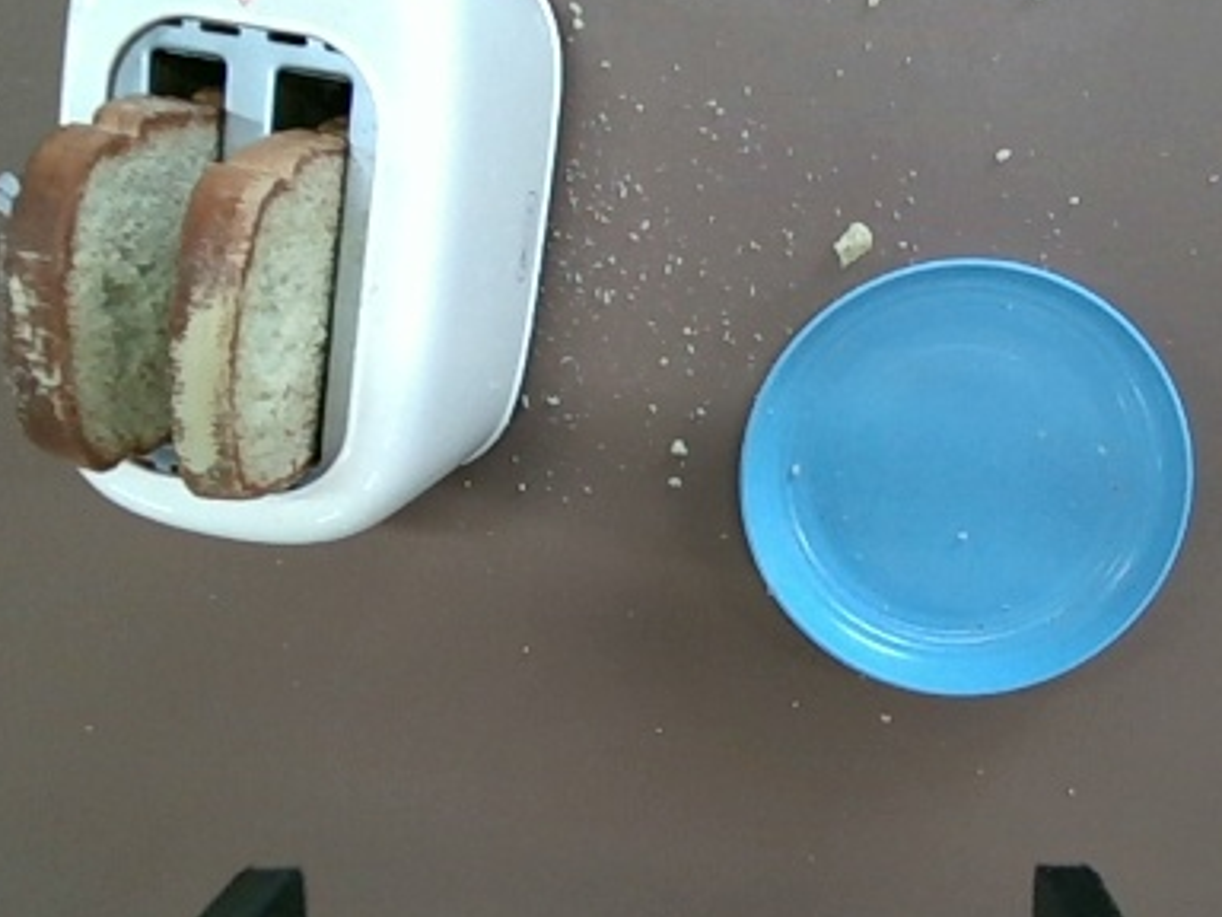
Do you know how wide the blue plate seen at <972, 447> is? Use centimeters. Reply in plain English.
The physical width of the blue plate seen at <972, 447> comes out to 20 cm.
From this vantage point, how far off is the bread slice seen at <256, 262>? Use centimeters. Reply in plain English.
Measured from the camera, the bread slice seen at <256, 262> is 34 cm away.
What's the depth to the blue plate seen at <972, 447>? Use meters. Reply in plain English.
Seen from the camera, the blue plate seen at <972, 447> lies at a depth of 0.56 m.
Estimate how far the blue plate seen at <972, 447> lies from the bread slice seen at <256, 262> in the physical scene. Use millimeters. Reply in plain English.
The vector from the bread slice seen at <256, 262> to the blue plate seen at <972, 447> has a length of 327 mm.
